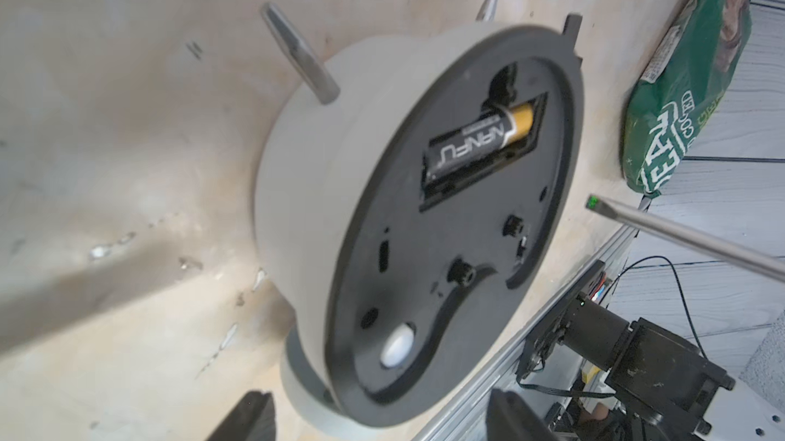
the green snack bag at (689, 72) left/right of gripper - Right.
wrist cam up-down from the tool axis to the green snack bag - Up 3.1 cm.
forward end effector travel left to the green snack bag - 26.9 cm.
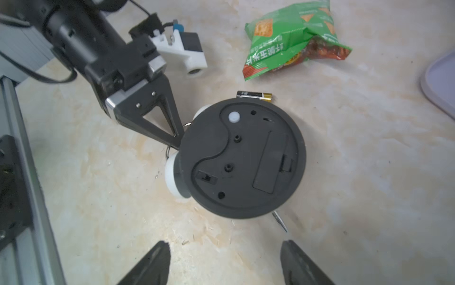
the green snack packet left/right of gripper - Right.
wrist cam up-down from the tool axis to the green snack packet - Up 11.6 cm.
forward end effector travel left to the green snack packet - 15.4 cm.
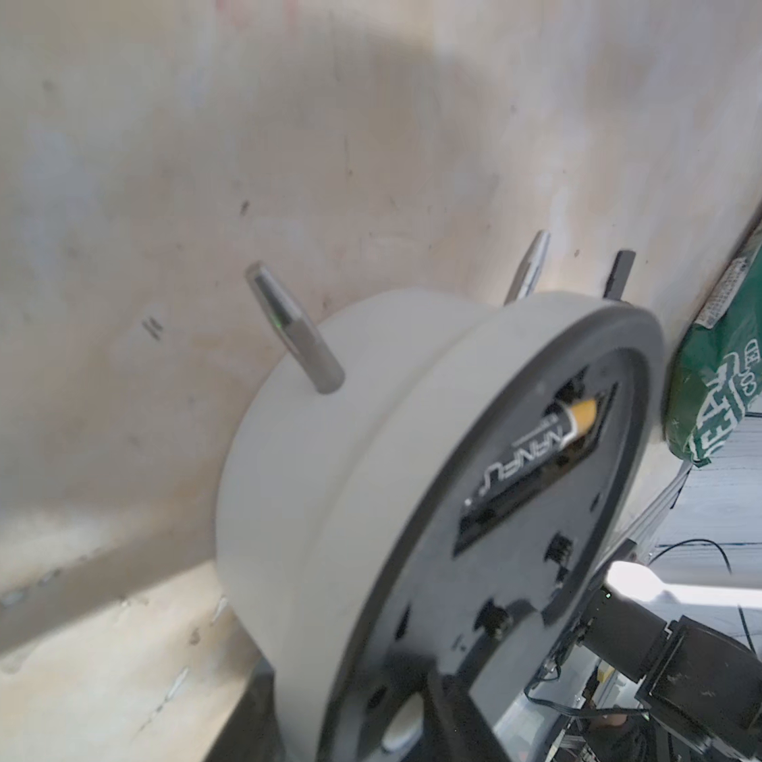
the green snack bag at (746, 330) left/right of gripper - Right.
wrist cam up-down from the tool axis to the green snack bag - Up 0.3 cm.
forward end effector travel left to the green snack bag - 24.6 cm.
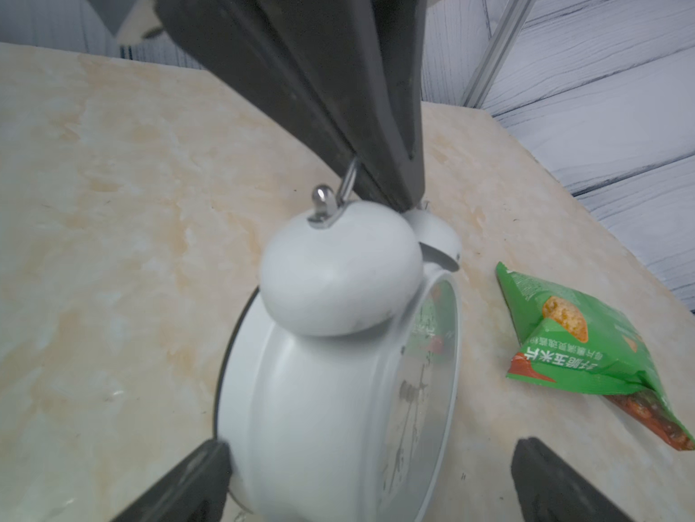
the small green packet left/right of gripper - Right.
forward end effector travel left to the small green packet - 9.0 cm.
